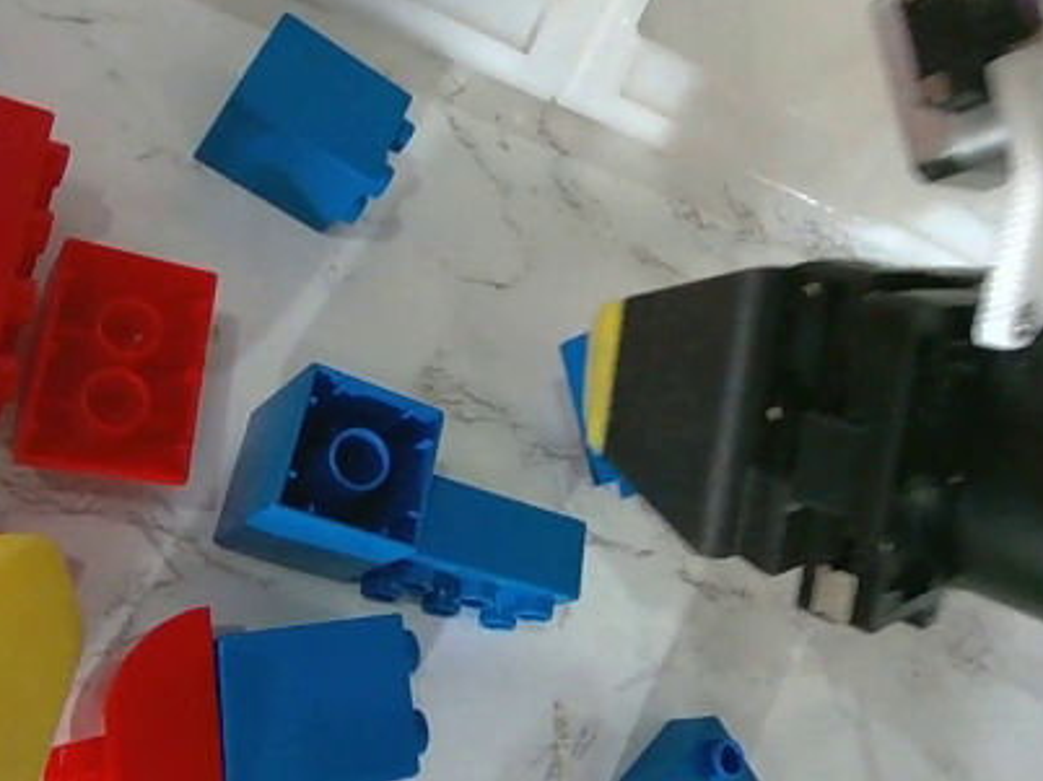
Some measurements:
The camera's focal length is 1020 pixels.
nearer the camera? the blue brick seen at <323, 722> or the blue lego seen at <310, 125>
the blue brick
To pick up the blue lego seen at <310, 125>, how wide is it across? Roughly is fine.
4 cm
